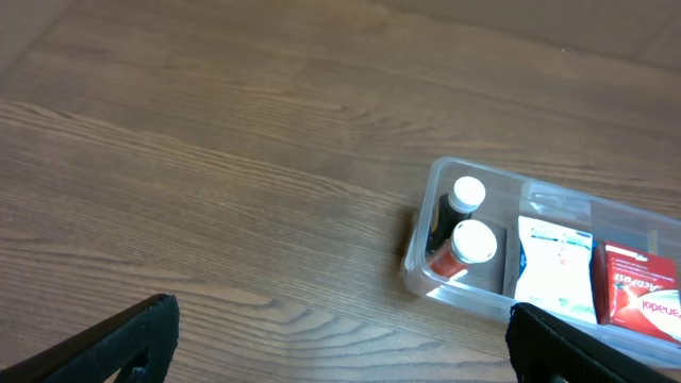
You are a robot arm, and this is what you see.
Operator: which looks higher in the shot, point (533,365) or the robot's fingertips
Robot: the robot's fingertips
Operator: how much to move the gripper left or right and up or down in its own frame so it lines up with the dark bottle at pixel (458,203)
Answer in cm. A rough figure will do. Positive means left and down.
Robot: (-11, 8)
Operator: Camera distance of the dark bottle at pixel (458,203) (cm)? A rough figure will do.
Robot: 32
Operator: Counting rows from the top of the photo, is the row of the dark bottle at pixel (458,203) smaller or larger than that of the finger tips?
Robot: smaller
